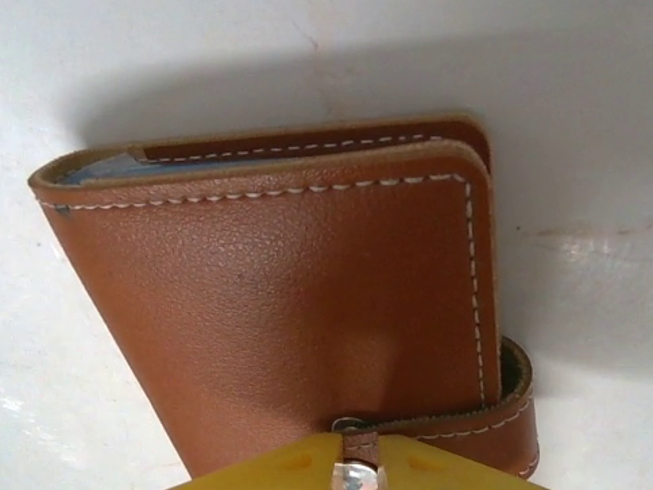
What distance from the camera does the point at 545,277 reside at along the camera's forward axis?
0.286ft

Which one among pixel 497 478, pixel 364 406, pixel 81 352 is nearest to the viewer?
pixel 497 478

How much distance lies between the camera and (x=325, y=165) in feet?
0.225

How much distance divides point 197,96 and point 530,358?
0.075 meters

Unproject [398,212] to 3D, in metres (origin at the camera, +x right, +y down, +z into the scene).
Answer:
(0.009, -0.004, 0.069)

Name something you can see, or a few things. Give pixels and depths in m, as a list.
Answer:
- card holder (289, 311): 0.082 m

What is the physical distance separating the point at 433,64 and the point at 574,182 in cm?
2.7

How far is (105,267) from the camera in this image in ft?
0.285

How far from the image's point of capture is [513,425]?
0.087 metres

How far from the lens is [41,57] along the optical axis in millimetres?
93

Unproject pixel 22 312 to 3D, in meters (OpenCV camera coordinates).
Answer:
(-0.075, 0.017, 0.134)

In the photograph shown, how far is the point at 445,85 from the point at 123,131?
5.7 centimetres

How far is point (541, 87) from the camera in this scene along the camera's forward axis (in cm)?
7.2

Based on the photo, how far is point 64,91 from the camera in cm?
9.5

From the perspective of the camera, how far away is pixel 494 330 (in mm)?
78

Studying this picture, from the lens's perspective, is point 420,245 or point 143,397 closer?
point 420,245

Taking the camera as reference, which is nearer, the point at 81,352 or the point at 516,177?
the point at 516,177
